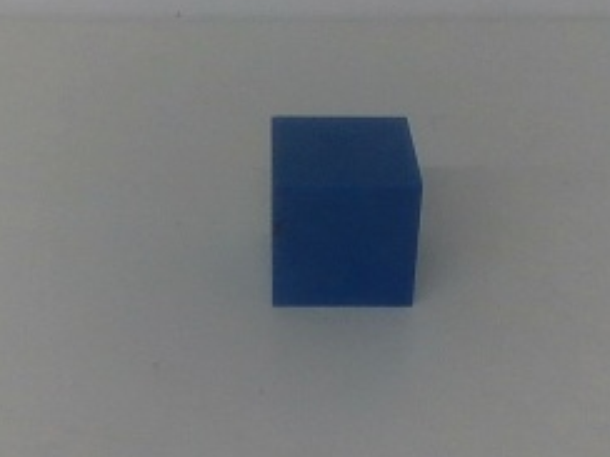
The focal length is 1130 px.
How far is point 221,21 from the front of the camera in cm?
62.8

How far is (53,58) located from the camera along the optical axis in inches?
22.88

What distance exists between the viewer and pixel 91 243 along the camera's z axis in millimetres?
433

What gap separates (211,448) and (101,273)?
10.2cm

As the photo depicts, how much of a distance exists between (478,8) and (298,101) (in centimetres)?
14.5

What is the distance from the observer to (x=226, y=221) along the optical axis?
0.449 meters

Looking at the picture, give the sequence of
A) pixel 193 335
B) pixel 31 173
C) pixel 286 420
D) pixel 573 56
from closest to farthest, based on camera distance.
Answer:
pixel 286 420 → pixel 193 335 → pixel 31 173 → pixel 573 56

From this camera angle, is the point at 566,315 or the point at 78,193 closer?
the point at 566,315

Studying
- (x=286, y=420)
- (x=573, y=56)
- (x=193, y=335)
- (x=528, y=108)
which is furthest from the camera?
(x=573, y=56)

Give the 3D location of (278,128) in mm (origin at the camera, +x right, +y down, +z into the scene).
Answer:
(-9, -35, 400)

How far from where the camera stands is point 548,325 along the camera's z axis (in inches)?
15.58

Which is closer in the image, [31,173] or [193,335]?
[193,335]

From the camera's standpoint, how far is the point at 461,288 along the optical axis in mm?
414

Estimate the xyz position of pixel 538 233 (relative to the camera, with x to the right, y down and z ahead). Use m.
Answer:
(0.091, 0.002, 0.446)

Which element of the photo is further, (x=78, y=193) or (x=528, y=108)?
(x=528, y=108)

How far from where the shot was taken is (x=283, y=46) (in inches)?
23.57

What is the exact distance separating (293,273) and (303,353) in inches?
1.08

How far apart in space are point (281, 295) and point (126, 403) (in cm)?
6.9

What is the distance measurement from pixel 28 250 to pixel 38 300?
0.111 feet

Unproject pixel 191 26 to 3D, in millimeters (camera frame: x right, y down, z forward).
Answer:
(-62, -111, 620)

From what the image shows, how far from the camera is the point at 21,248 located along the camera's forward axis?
1.407 feet

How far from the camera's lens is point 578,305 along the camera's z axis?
15.99 inches

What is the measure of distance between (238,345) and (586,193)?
0.573 ft
